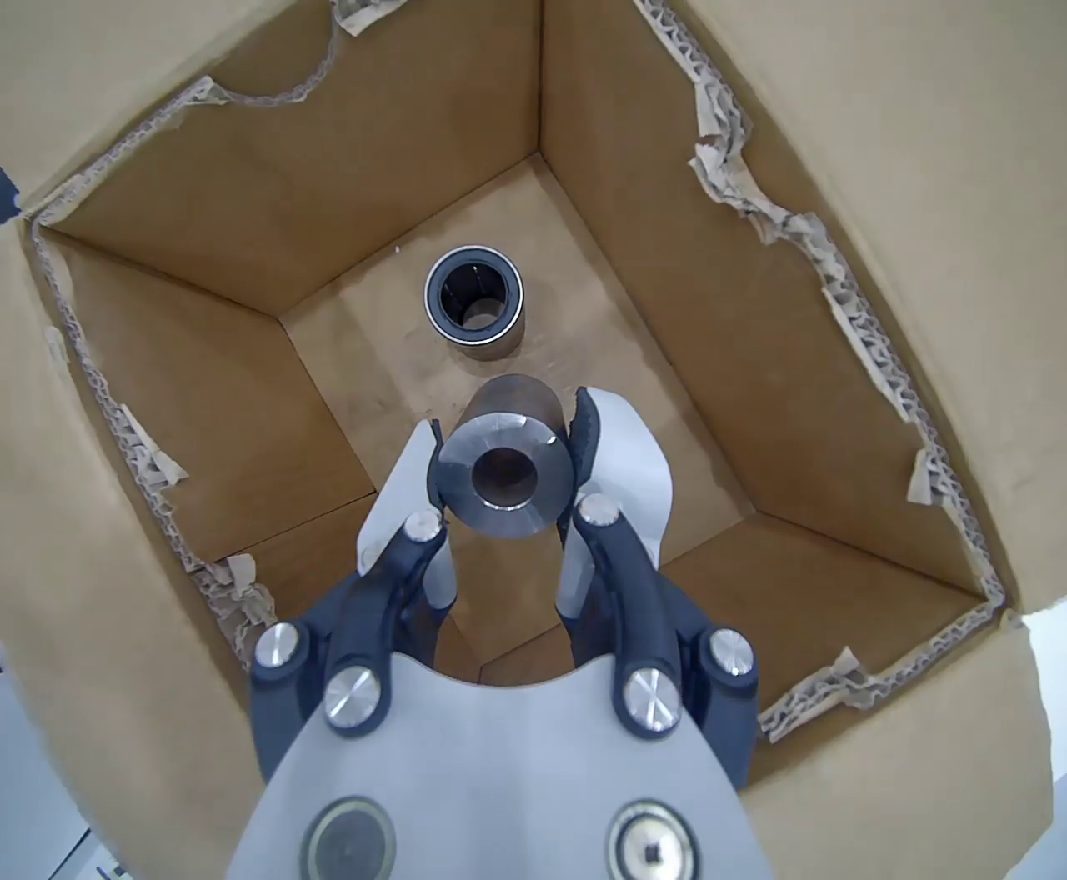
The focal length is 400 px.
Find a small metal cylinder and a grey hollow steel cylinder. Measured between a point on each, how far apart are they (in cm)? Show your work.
Small metal cylinder: pixel (472, 294), depth ~ 24.7 cm
Grey hollow steel cylinder: pixel (505, 468), depth ~ 10.1 cm
Gap across the image ~ 9.6 cm
Depth gap = 24.7 - 10.1 = 14.6 cm
Straight-line distance = sqrt(gap across the image**2 + depth gap**2) = sqrt(9.6**2 + 14.6**2) = 17.5 cm
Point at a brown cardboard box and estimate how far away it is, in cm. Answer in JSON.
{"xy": [212, 233], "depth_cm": 18.1}
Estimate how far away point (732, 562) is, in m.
0.224
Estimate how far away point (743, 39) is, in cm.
10.6
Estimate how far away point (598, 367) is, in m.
0.265
